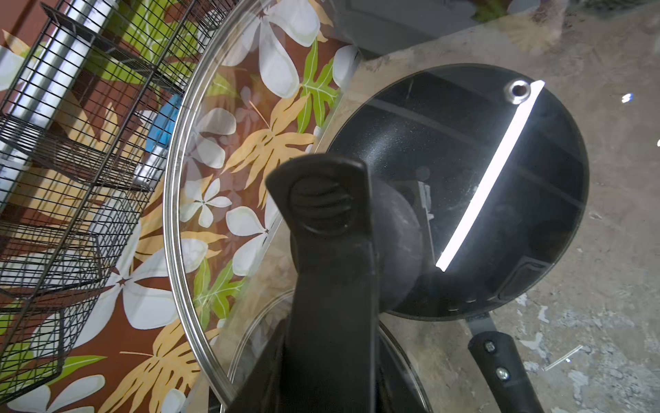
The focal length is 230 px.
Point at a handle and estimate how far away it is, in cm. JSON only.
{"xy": [491, 346], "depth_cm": 19.9}
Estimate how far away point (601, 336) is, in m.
0.221
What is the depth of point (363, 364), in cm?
6.5
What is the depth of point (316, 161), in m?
0.070
